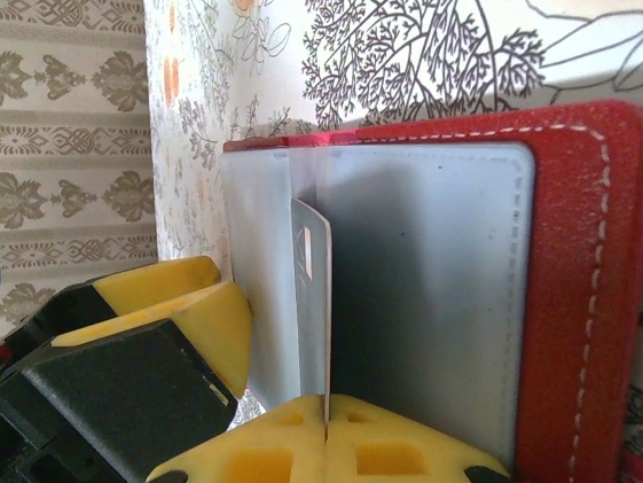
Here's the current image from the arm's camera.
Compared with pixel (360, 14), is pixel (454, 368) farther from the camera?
no
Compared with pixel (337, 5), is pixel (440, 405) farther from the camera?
no
